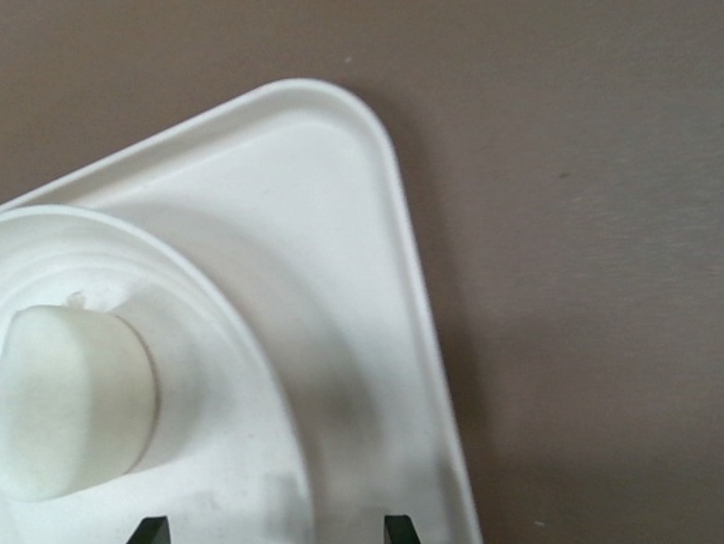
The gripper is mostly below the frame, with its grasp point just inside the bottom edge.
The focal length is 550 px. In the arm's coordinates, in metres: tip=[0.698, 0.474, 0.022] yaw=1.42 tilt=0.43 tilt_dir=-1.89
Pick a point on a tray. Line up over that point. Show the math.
Tray: pixel (275, 189)
Going straight down, the gripper lands at: (296, 522)
Gap right in the image ≈ -0.005 m
Gap up in the image ≈ 0.107 m
Image right, in the arm's axes = (cos(yaw), sin(yaw)) = (cos(1.42), sin(1.42)) = (0.150, 0.989)
Image up, in the arm's axes = (-sin(yaw), cos(yaw)) = (-0.989, 0.150)
Move = gap right × image right + gap up × image up = -0.005 × (0.150, 0.989) + 0.107 × (-0.989, 0.150) = (-0.107, 0.011) m
Target = tip + move = (0.698, 0.474) + (-0.107, 0.011) = (0.591, 0.485) m
Distance to move = √((-0.107)² + 0.011²) = 0.108 m
Lined up before the move (within 0.02 m)? 0.108 ≥ 0.02, so no
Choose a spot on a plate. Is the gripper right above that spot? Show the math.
Plate: pixel (221, 468)
Going straight down, the gripper lands at: (296, 522)
Gap right in the image ≈ -0.029 m
Gap up in the image ≈ 0.015 m
Image right, in the arm's axes = (cos(yaw), sin(yaw)) = (cos(1.42), sin(1.42)) = (0.150, 0.989)
Image up, in the arm's axes = (-sin(yaw), cos(yaw)) = (-0.989, 0.150)
Move = gap right × image right + gap up × image up = -0.029 × (0.150, 0.989) + 0.015 × (-0.989, 0.150) = (-0.019, -0.026) m
Target = tip + move = (0.698, 0.474) + (-0.019, -0.026) = (0.679, 0.448) m
Distance to move = √((-0.019)² + (-0.026)²) = 0.032 m
Lined up (within 0.02 m)? 0.032 ≥ 0.02, so no
